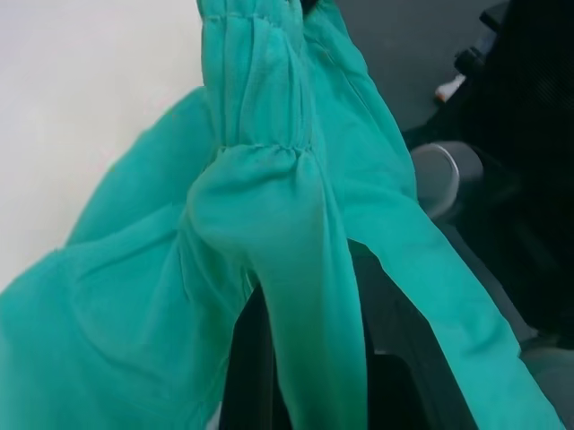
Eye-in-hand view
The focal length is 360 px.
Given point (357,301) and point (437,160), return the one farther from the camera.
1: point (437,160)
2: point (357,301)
1
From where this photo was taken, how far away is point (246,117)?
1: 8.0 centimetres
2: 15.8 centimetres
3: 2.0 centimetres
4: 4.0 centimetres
1
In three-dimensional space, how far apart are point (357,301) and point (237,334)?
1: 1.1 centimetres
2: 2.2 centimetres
2
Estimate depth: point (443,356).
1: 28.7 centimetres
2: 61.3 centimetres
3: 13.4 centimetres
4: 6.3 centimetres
4
